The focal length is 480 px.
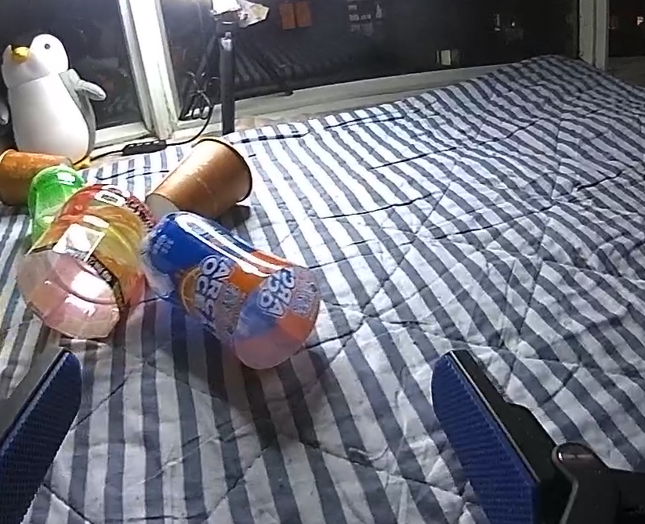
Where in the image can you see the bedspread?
(487, 264)

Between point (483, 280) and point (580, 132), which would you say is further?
point (580, 132)

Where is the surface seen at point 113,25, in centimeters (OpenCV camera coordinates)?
(-32.0, -36.9, 63.9)

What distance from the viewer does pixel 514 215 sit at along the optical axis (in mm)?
409

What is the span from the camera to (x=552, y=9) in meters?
0.830

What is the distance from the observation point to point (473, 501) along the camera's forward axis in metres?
0.206

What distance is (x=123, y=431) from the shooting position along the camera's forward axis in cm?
25.2

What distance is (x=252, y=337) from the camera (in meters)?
0.266

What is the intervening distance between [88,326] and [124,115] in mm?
528

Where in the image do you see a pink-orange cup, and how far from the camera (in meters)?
[85,276], 0.289 meters

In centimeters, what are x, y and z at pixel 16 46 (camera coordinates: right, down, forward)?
(-42.2, -29.9, 52.8)

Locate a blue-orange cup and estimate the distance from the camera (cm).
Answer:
(233, 287), 26.6 cm

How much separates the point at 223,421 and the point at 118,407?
6.8 centimetres

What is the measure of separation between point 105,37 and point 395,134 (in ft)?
1.556

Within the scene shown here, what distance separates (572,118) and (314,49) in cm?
43.3

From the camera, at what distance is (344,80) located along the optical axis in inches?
31.52

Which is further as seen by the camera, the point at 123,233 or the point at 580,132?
the point at 580,132

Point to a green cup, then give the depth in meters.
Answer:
[52, 189], 0.411 meters

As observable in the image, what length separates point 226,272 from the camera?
0.275m

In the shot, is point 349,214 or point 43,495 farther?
point 349,214

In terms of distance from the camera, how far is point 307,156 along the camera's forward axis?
56.6 cm
